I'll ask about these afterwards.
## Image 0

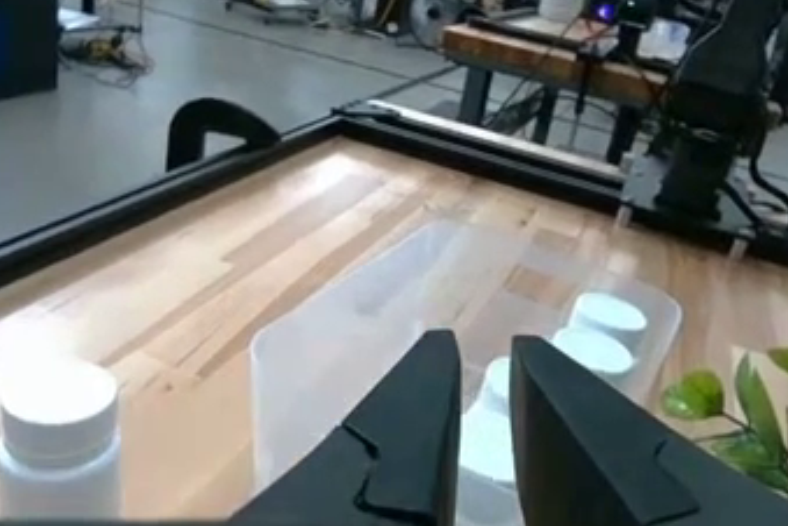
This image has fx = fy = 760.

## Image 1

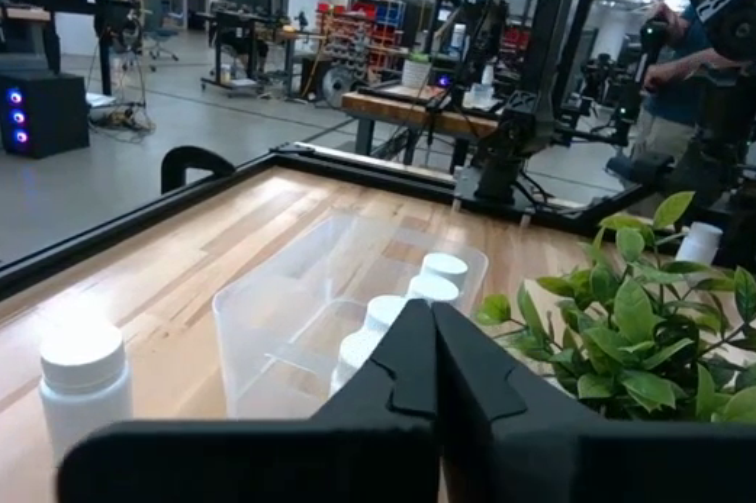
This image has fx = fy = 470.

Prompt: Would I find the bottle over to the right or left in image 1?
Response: left

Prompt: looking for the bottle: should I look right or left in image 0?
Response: left

